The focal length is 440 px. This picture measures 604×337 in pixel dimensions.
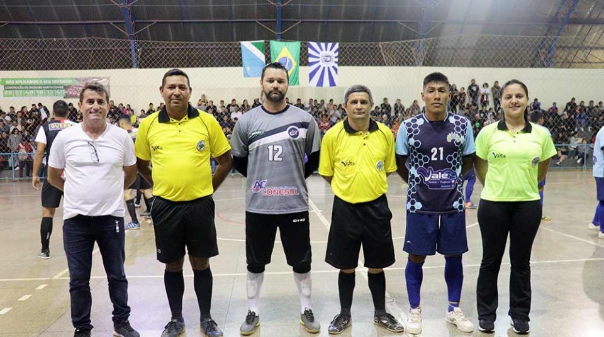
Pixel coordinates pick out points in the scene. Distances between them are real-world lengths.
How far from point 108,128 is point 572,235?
6.62 metres

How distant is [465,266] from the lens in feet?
17.1

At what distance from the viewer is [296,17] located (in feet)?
66.9

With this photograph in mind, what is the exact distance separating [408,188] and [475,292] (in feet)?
5.23

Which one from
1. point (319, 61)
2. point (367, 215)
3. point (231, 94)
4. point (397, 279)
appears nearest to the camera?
point (367, 215)

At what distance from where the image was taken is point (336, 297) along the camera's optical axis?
14.1ft

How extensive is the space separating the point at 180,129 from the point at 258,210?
2.87 ft

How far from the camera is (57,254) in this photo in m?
5.89

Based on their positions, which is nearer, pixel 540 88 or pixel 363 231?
pixel 363 231

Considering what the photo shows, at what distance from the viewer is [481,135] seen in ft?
11.9

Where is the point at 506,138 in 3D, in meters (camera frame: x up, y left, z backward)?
(0.24, -1.63, -3.49)

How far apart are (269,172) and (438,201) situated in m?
1.35

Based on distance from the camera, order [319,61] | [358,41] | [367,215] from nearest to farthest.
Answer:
[367,215], [319,61], [358,41]

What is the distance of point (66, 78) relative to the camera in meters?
17.2

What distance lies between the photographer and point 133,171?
143 inches

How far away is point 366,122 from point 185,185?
1508mm

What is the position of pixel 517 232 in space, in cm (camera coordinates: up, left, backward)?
(-51, -171, -348)

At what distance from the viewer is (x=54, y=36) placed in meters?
20.5

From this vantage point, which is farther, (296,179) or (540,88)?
(540,88)

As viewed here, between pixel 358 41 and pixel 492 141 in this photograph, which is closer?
pixel 492 141

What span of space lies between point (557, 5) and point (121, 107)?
1930 cm

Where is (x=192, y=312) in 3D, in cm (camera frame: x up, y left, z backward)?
(-130, 99, -397)

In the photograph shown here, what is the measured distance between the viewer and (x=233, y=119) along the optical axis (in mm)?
16047
